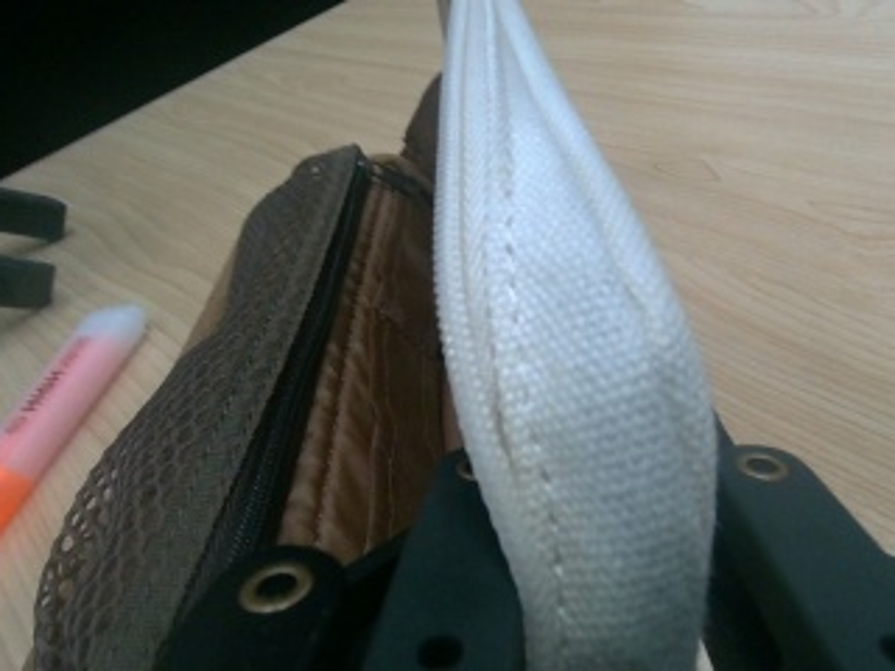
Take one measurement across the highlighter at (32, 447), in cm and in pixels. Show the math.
True size ≈ 2.1 cm
Opposite edges: (4, 425), (50, 461)
Size in pixels = √((50 - 4)² + (461 - 425)²) = 58 px
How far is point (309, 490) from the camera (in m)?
0.101
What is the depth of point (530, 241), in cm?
7.1
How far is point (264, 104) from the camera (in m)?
0.438
